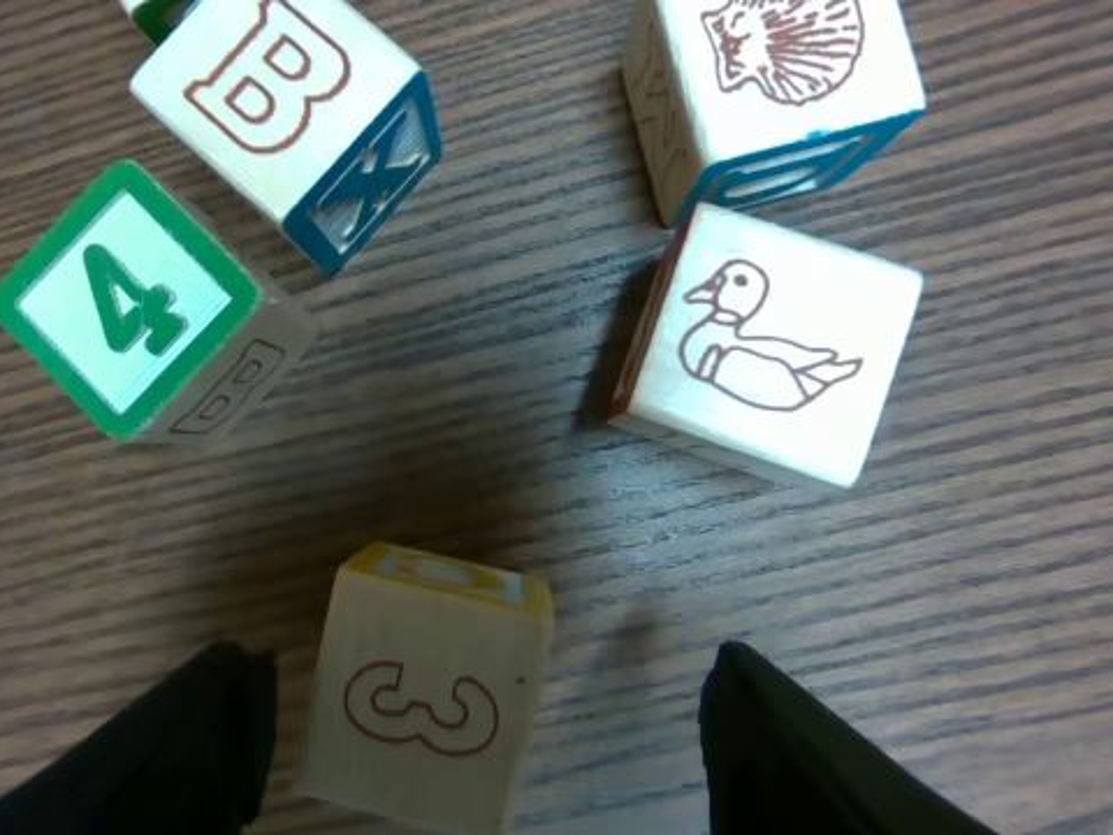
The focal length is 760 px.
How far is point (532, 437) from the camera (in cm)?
12.9
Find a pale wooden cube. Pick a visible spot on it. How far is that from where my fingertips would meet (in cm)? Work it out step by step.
Where the fingertips would meet: pixel (453, 686), depth ≈ 9.5 cm
Pale wooden cube: pixel (437, 645), depth ≈ 9.6 cm
Ahead = object depth - fingertip depth = 9.6 - 9.5 = 0.1 cm
Right of the fingertips ≈ -0.2 cm
Down from the fingertips ≈ -0.5 cm
Total distance = sqrt(ahead^2 + right^2 + down^2) = sqrt(0.1^2 + (-0.2)^2 + (-0.5)^2) = 0.5 cm
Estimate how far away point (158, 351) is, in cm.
10.3
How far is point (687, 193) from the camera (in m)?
0.109
